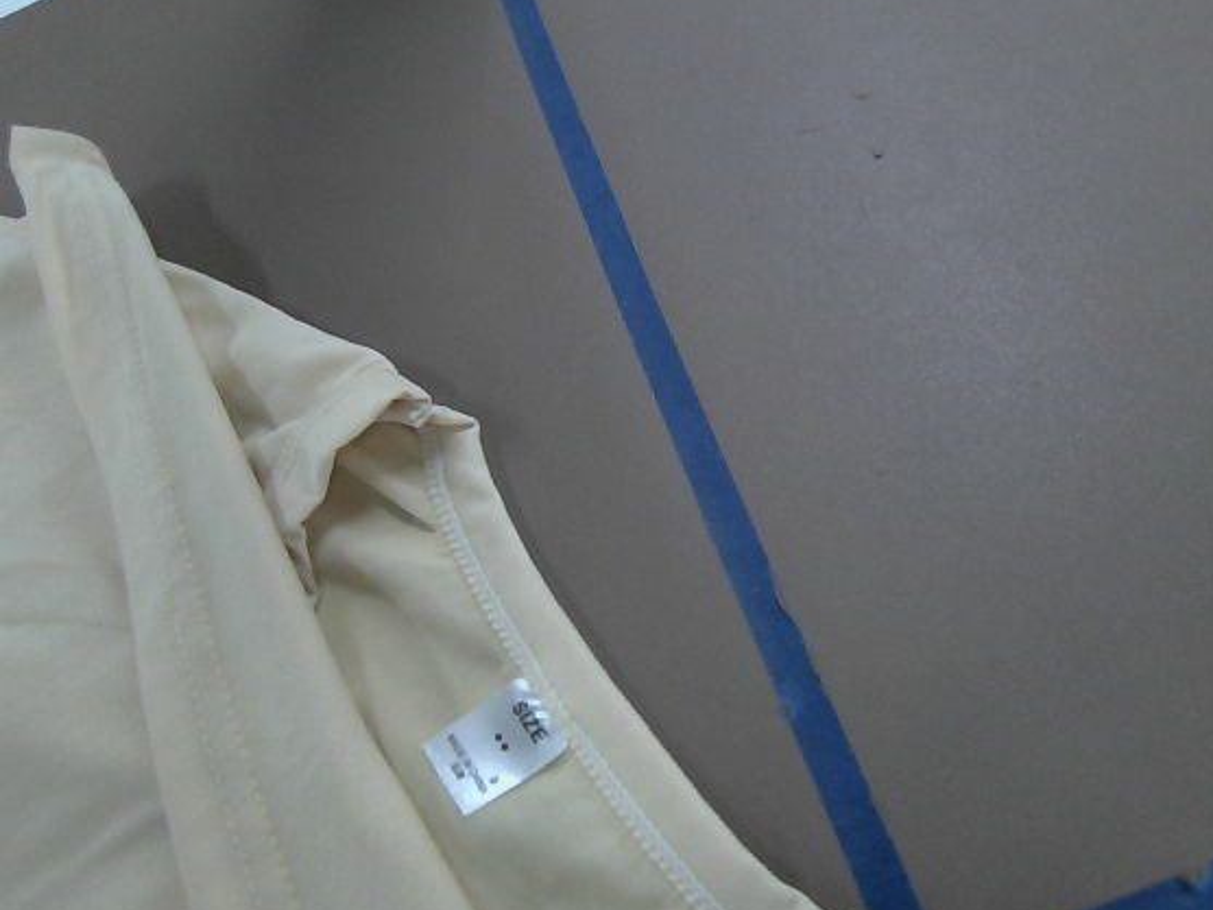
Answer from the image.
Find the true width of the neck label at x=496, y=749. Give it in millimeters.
Roughly 27 millimeters.

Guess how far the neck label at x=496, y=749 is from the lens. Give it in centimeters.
Roughly 22 centimeters.

